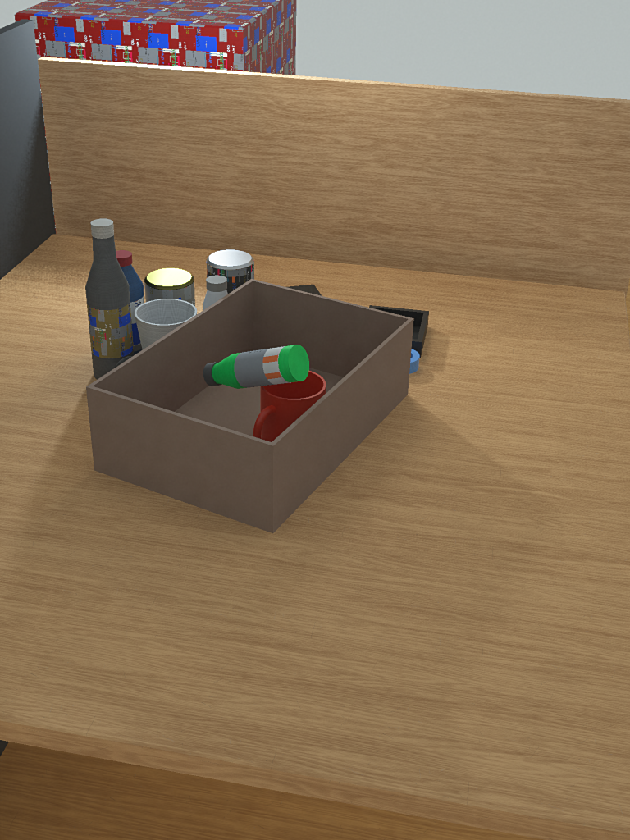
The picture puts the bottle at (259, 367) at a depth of 4 feet.
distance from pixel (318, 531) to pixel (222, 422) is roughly 1 foot
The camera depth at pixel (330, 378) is 5 feet.
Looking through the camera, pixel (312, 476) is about 4 feet away.
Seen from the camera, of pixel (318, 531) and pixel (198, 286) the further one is pixel (198, 286).
